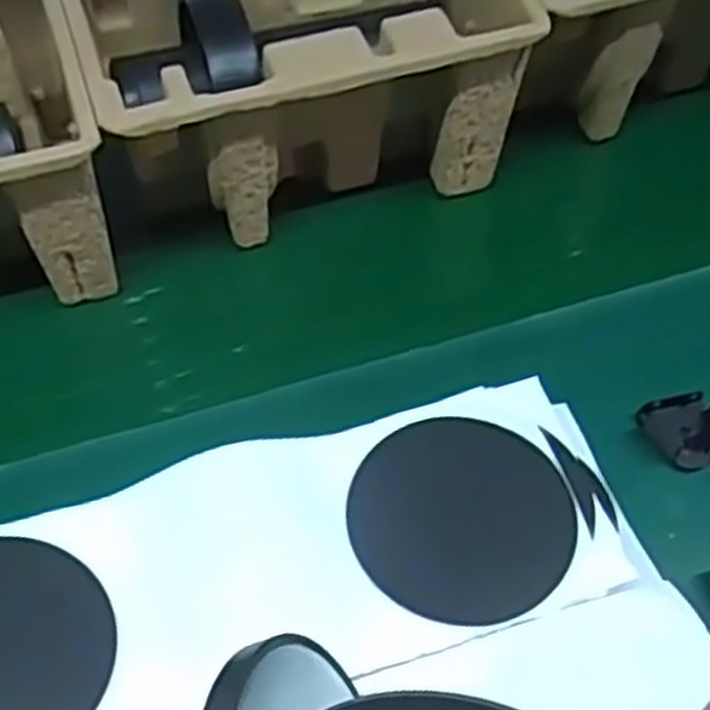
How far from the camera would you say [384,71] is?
46.5cm

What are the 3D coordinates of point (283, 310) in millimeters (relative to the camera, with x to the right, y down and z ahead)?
(-44, -24, 569)

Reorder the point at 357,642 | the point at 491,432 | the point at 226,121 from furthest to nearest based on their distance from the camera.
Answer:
the point at 226,121 > the point at 491,432 > the point at 357,642

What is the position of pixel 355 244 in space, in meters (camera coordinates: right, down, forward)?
(-0.001, -0.064, 0.580)

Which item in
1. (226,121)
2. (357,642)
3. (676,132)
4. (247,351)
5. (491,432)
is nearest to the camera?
(357,642)

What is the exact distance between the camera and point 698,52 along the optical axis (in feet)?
1.952

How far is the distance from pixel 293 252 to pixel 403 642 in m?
0.284

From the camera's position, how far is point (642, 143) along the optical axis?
2.024 feet

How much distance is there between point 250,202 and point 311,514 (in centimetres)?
20.3

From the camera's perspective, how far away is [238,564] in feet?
1.210

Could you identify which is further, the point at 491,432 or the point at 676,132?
the point at 676,132

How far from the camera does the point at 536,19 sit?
49.2 centimetres

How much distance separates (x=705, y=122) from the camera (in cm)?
63.8

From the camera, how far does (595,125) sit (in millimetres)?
586

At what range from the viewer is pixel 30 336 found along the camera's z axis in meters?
0.534

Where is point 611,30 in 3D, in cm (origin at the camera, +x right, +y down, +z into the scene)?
(13.9, -17.1, 53.7)

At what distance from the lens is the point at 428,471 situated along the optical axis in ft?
1.310

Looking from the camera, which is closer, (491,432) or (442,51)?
(491,432)

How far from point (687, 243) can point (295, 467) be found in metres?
0.408

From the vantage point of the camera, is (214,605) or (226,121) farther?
(226,121)

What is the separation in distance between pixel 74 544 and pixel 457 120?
0.307 metres

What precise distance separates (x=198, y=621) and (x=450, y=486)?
0.122 metres

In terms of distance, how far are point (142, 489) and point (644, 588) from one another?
0.710 ft
